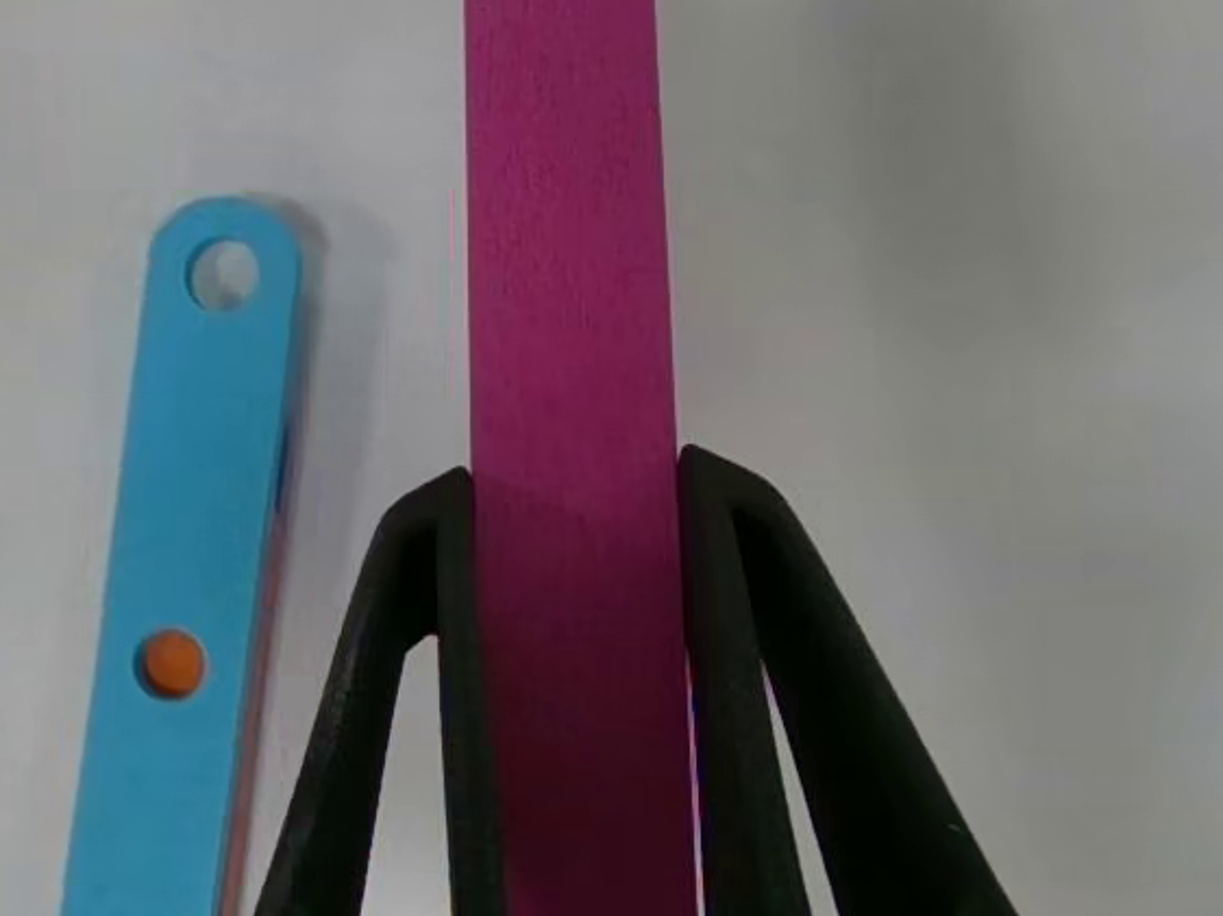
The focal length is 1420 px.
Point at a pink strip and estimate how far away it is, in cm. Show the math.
Pixel: (566, 209)
Edges: (475, 500), (675, 490)
Apparent span = sqrt((675 - 475)**2 + (500 - 490)**2) = 200 px
Physical span ~ 1.8 cm
Depth = focal length * physical span / apparent span = 1420 * 1.8 / 200 = 12.8 cm
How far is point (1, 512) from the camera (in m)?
0.196
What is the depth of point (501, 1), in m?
0.132
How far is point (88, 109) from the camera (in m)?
0.195
